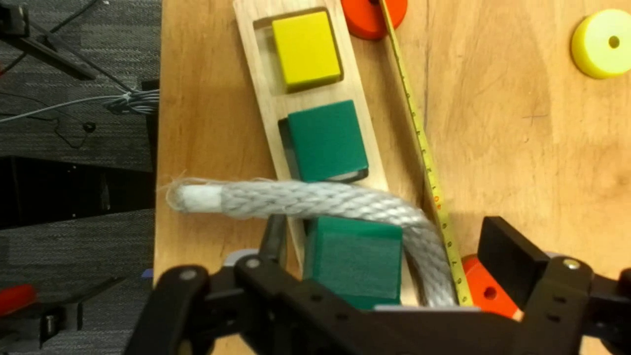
Depth estimate for the surface at (x=231, y=71), please. Roughly 7.5 inches.
Is the surface at (x=256, y=215) farther from the camera than the surface at (x=123, y=271)? No.
Estimate the true distance between the surface at (x=231, y=71) and the surface at (x=256, y=215). Roughly 3.1 inches.
How far apart, point to point, are the surface at (x=43, y=117) and the surface at (x=123, y=271)? Roughly 19.2 inches.
Tell me by how much the surface at (x=43, y=117) is farther from the camera than the surface at (x=293, y=267). Roughly 32.6 inches.
i need the depth for the surface at (x=595, y=221) Roughly 8.2 inches.
From the camera, how far is the surface at (x=587, y=55)? Roughly 7.9 inches.
Now find how far the surface at (x=587, y=55) is from the surface at (x=293, y=267). Roughly 7.8 inches.
